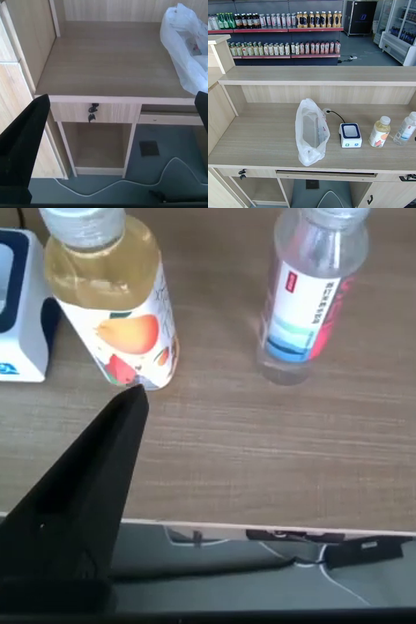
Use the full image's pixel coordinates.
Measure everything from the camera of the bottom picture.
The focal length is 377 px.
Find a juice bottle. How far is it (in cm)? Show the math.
Pixel: (114, 306)
Opposite edges: (61, 306), (165, 285)
Apparent size = √((165 − 61)² + (306 − 285)²) = 106 px
True size ≈ 6.3 cm
Depth = focal length × true size ÷ apparent size = 377 × 6.3 ÷ 106 = 22.4 cm
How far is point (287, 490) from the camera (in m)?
0.315
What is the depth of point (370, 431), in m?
0.341
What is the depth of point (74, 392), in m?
0.330
